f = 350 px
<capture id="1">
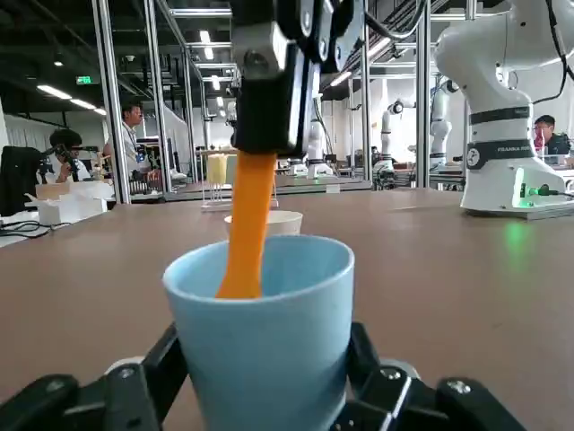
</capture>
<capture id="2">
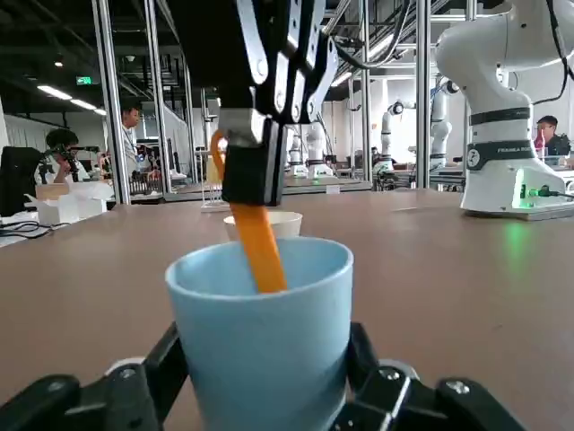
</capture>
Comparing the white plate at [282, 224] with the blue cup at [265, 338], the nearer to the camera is the blue cup.
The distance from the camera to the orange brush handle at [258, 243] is 5.7 in.
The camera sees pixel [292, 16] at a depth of 5.6 in.
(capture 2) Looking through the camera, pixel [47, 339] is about 10.5 in away.
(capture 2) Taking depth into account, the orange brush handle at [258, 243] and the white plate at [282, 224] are 13.4 in apart.
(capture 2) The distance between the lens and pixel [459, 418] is 3.4 in.
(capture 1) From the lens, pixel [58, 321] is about 11.8 in away.
